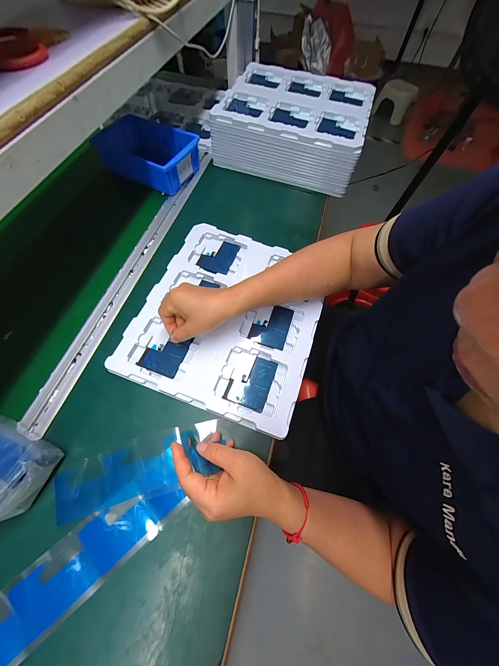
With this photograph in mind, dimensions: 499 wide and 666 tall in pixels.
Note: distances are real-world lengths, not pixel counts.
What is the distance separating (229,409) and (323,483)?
0.892ft

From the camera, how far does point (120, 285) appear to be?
0.43 m

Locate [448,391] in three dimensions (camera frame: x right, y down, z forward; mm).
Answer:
(177, 52, 211)

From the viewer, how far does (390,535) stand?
303 millimetres

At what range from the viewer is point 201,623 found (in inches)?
9.77

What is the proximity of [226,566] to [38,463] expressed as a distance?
242mm

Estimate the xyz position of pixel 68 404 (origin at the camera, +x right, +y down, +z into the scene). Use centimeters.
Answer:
(-25.9, 10.3, 33.8)

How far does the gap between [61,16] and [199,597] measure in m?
0.88

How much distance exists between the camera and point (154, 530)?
0.28m

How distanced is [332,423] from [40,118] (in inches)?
23.30

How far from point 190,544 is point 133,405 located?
0.18m

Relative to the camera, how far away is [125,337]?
366 millimetres

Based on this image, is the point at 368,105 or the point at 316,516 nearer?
the point at 316,516

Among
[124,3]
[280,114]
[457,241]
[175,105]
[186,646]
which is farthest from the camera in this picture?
[175,105]

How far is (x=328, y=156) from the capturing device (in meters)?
0.48

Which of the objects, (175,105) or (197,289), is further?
(175,105)

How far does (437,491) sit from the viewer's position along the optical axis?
212mm

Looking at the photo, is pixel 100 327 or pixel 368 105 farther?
pixel 368 105

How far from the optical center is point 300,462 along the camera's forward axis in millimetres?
487

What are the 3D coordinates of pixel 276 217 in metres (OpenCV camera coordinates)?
(0.072, -0.306, 0.625)

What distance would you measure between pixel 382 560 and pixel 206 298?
389 mm

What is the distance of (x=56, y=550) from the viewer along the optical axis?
0.873ft

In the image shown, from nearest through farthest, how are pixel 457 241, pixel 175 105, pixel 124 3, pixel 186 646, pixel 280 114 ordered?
pixel 457 241 < pixel 186 646 < pixel 124 3 < pixel 280 114 < pixel 175 105
